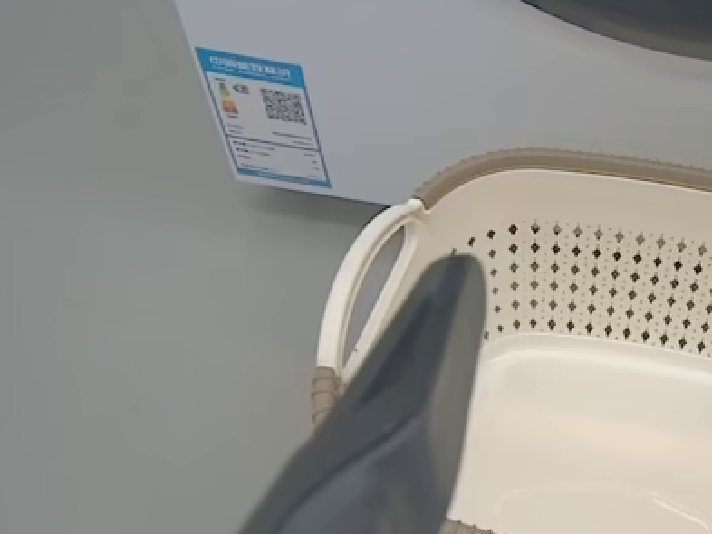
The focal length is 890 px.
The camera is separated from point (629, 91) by 45.7 cm.
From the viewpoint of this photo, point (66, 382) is 58.1 cm away.
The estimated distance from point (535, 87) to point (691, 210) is 10.9 cm.
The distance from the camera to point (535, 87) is 47.8 cm.
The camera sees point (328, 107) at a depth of 54.7 cm.
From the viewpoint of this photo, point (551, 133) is 49.8 cm away.
